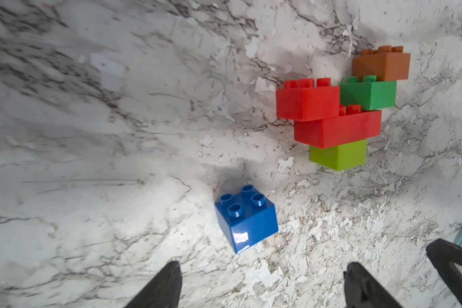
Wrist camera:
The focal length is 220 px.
Query: Side of the blue brick at pixel (244, 210) with respect to the end effector: left or right?
Result: left
Query: In the direction the gripper is pointing, how far off is the lime green brick at pixel (343, 156)?
Result: 77 millimetres
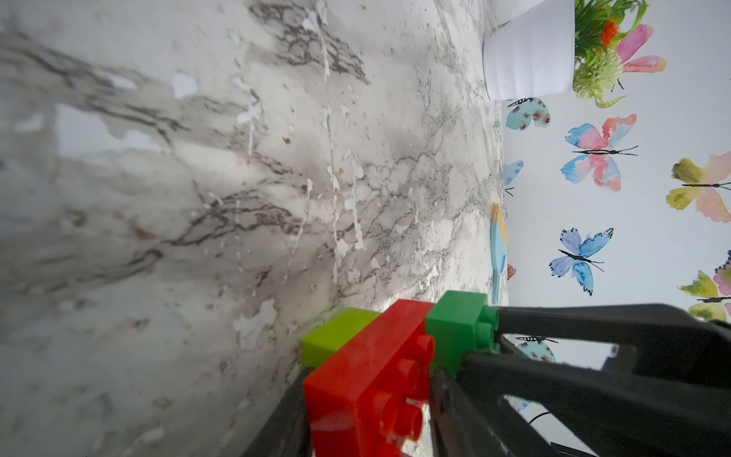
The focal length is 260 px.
Query: Side of the green brick at pixel (336, 332) with respect to the end effector: left or right?
Result: left
Query: In the direction the gripper is pointing, how far off is the green brick at pixel (336, 332)?
Result: 9 millimetres
